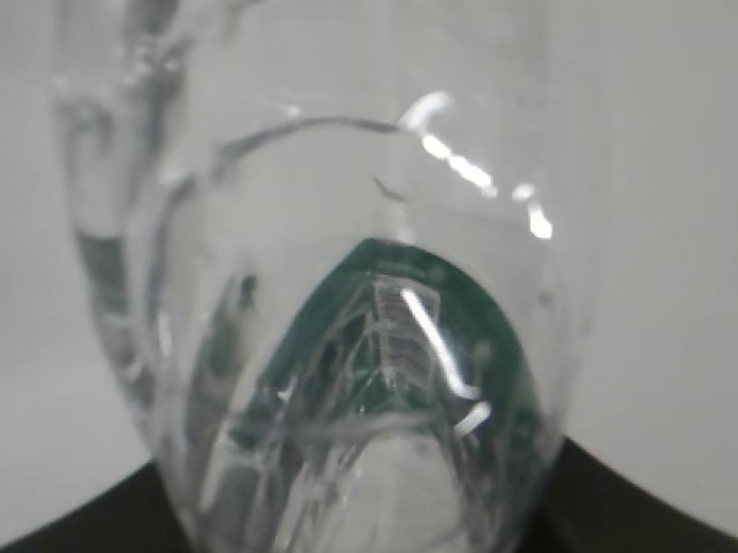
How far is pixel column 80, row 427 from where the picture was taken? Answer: 12.0 in
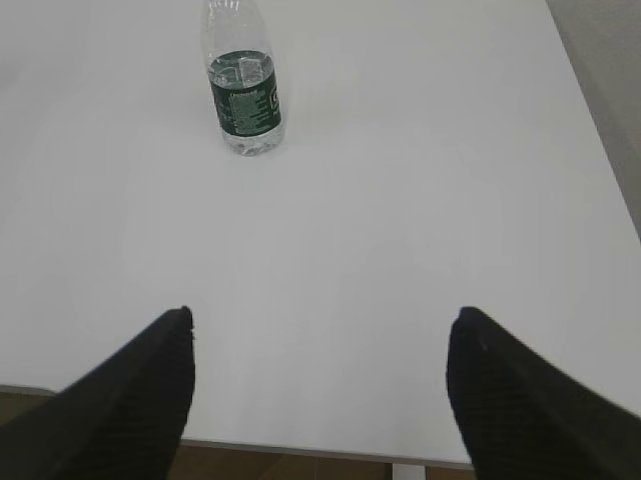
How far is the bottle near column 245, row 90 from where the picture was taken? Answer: 16.7 in
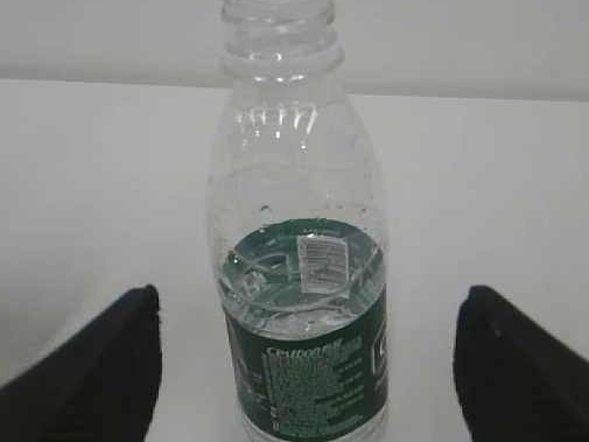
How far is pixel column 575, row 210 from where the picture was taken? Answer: 13.3 in
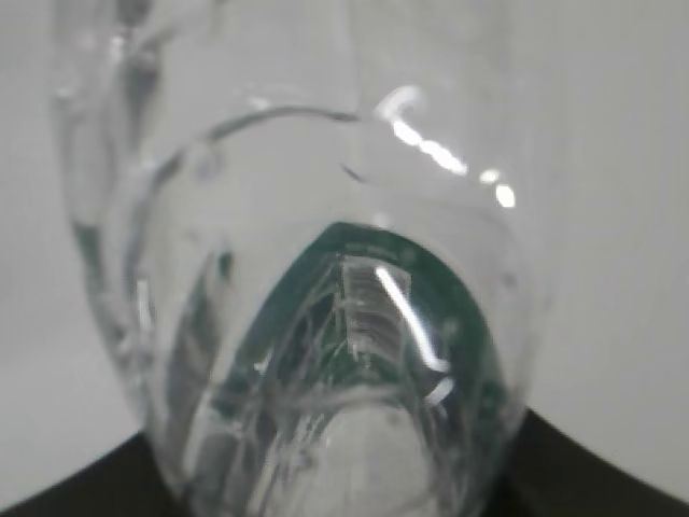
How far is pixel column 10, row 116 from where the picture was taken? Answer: 9.2 in
